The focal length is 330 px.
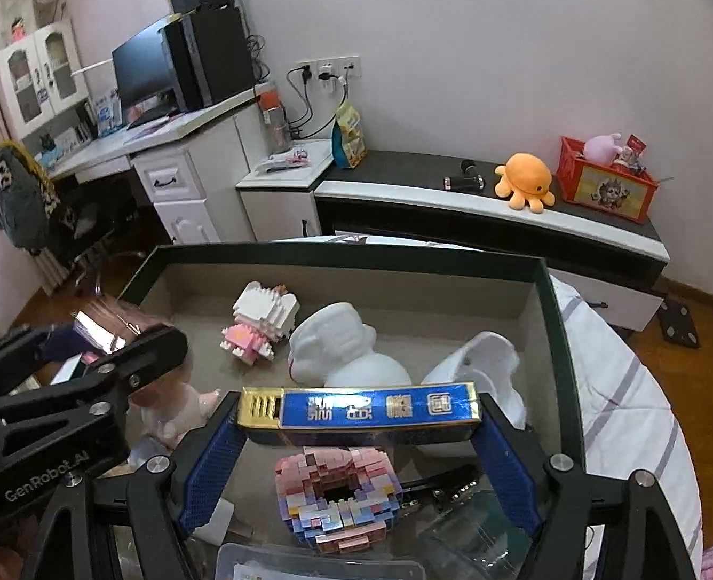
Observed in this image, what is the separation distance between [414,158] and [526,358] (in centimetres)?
108.3

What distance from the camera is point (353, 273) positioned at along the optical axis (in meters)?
0.208

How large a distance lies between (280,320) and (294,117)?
49.07 inches

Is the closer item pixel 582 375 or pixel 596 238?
pixel 582 375

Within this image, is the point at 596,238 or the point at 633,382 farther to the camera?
the point at 596,238

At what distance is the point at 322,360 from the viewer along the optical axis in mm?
149

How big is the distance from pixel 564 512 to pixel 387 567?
81mm

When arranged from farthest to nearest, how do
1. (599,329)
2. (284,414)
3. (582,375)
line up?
(599,329) > (582,375) > (284,414)

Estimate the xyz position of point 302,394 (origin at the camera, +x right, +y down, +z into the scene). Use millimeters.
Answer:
(-17, 34, 102)

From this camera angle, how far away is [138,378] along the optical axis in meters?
0.102

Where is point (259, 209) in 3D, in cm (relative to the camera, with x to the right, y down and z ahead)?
(-34.6, -29.3, 112.5)

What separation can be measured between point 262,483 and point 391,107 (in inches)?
47.94

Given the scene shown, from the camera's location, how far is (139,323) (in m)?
0.134

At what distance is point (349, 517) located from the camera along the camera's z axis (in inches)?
4.08

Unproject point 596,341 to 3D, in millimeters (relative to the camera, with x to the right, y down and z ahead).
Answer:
(171, 33, 187)

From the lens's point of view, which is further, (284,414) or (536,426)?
(536,426)

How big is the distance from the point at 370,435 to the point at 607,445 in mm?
157

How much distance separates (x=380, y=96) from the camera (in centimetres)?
105.5

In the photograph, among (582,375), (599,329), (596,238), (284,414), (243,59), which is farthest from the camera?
(243,59)

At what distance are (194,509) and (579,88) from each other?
4.221 ft

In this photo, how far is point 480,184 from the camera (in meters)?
0.902

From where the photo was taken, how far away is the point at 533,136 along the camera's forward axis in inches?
37.68

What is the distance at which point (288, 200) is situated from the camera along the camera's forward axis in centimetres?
105.2
